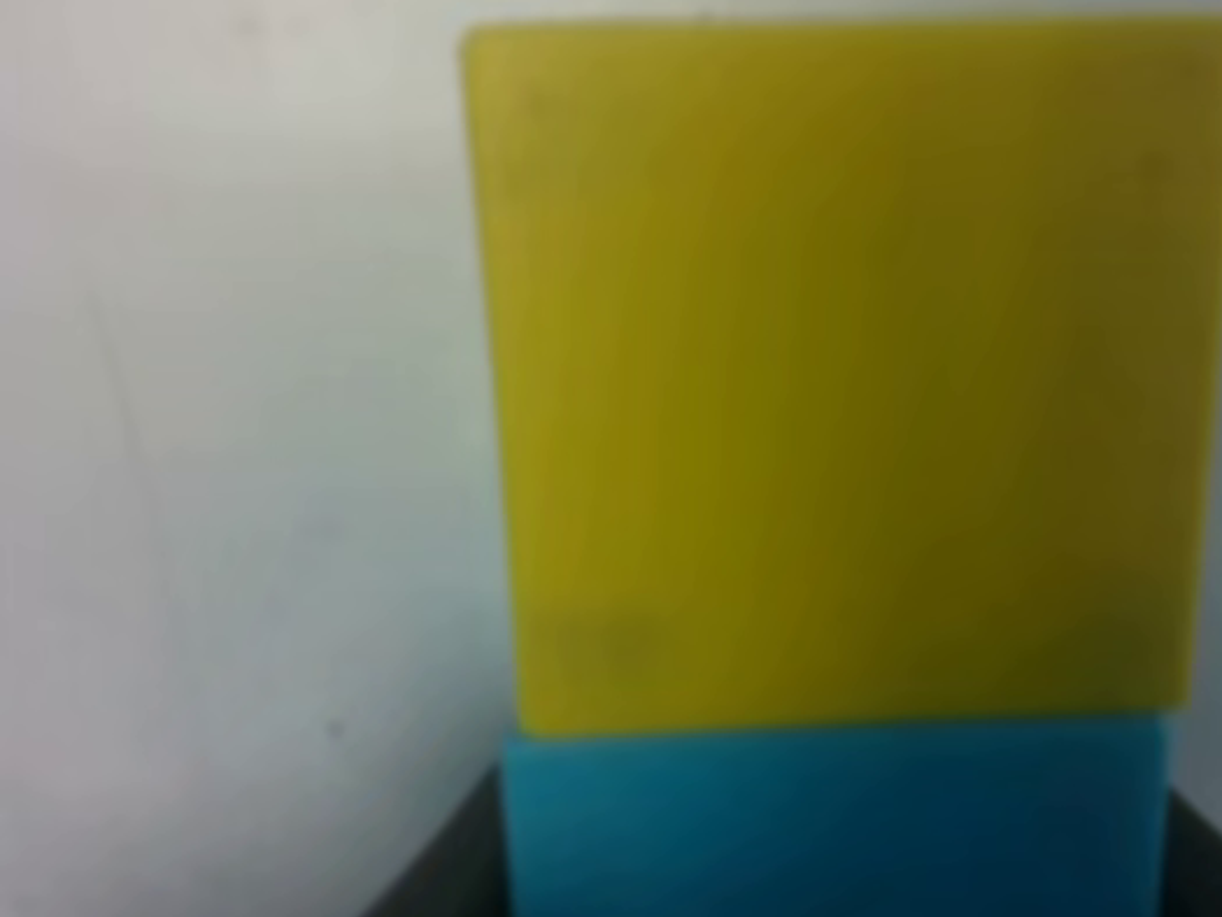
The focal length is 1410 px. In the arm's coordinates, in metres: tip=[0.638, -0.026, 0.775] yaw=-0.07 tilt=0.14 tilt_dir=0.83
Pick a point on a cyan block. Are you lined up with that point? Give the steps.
Cyan block: pixel (836, 878)
Going straight down, the gripper lands at: (779, 831)
Gap right in the picture ≈ 0.000 m
Gap up in the picture ≈ 0.009 m (measured in the arm's xy plane; from this camera angle, the point appears below the landing spot)
Picture right, in the arm's axes = (cos(yaw), sin(yaw)) = (cos(-0.07), sin(-0.07)) = (0.998, -0.070)
Picture up, in the arm's axes = (-sin(yaw), cos(yaw)) = (0.070, 0.998)
Move = gap right · picture right + gap up · picture up = 0.000 · (0.998, -0.070) + 0.009 · (0.070, 0.998) = (0.001, 0.009) m
Target = tip + move = (0.638, -0.026) + (0.001, 0.009) = (0.639, -0.017) m
Length of the move = √(0.001² + 0.009²) = 0.009 m
Lined up (within 0.02 m)? 0.009 < 0.02, so yes
